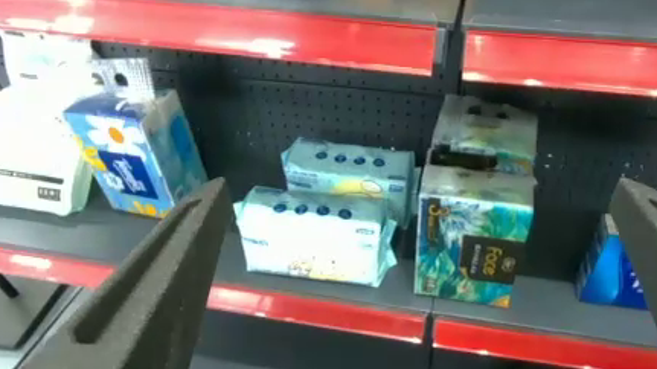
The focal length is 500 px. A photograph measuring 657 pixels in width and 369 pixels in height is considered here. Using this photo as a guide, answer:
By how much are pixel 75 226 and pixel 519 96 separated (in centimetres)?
74.5

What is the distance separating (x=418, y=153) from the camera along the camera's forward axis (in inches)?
34.22

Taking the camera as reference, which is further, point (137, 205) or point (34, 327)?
point (34, 327)

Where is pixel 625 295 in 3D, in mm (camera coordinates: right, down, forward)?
(403, 149, 626)

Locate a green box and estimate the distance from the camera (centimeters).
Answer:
(476, 223), 58.1 centimeters

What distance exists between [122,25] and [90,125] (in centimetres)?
31.4

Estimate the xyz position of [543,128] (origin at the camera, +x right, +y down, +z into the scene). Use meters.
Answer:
(0.346, -0.090, 0.775)

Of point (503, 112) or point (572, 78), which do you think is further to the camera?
point (503, 112)

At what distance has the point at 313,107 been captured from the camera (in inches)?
34.63

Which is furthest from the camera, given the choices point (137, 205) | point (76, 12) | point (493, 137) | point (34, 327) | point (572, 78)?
point (34, 327)

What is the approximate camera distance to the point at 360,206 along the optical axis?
0.71 m

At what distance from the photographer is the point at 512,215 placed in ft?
1.83

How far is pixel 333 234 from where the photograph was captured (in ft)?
2.21

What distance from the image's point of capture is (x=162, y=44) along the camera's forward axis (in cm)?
49.2

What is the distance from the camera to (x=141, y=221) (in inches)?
33.72

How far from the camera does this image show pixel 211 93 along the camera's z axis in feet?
3.02

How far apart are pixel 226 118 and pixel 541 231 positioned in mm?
592

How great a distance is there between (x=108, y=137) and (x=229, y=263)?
0.25 meters
